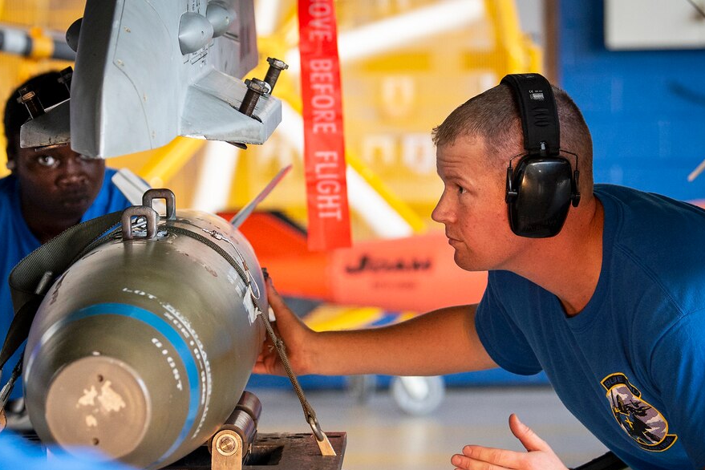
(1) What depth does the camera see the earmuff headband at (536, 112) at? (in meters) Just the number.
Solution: 1.865
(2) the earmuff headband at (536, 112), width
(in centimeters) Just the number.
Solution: 4.5
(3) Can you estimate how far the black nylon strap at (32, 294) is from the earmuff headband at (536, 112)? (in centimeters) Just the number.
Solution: 68.8
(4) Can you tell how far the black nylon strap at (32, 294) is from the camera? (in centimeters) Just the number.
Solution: 186.2
